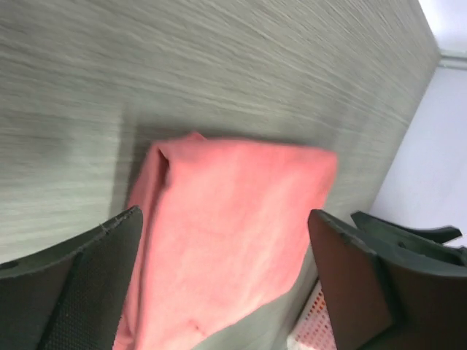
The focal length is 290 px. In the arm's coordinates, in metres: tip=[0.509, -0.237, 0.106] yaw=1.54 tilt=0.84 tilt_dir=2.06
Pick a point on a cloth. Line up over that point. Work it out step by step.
Cloth: pixel (226, 204)
Where the gripper would land: (175, 179)
Error right in the picture ≈ 0.048 m
Error up in the picture ≈ -0.045 m
Picture right, in the arm's axes = (cos(yaw), sin(yaw)) = (cos(1.54), sin(1.54)) = (0.031, 1.000)
Picture up, in the arm's axes = (-sin(yaw), cos(yaw)) = (-1.000, 0.031)
Move = error right · picture right + error up · picture up = 0.048 · (0.031, 1.000) + (-0.045) · (-1.000, 0.031) = (0.046, 0.047) m
Goal = tip + move = (0.509, -0.237) + (0.046, 0.047) = (0.555, -0.190) m
Length of the move = √(0.046² + 0.047²) = 0.066 m
Already lined up (within 0.02 m)? 0.066 ≥ 0.02, so no
